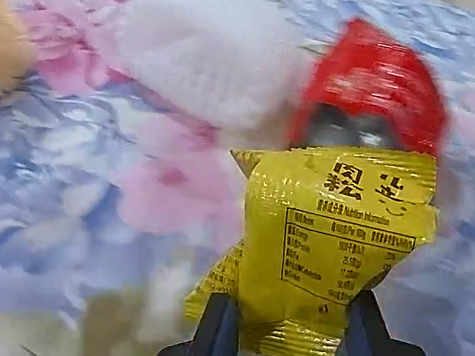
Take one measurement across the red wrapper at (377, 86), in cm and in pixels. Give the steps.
True size ≈ 5.3 cm
Edges: (307, 82), (440, 90)
Apparent size = √((440 − 307)² + (90 − 82)²) = 133 px
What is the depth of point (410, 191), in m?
0.126
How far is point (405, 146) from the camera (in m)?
0.170
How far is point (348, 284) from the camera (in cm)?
11.2
